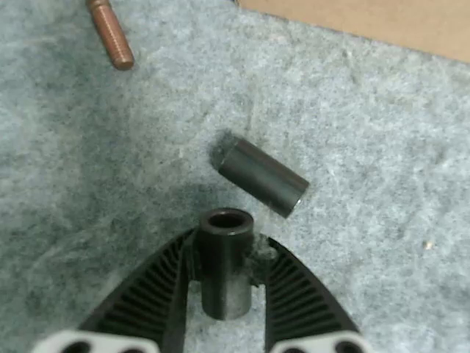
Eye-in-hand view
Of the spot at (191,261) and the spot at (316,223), the spot at (316,223) is lower.
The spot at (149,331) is 5 centimetres above the work surface.
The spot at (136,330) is 5 centimetres above the work surface.
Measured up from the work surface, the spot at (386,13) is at 2 centimetres.
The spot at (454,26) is 2 centimetres above the work surface.
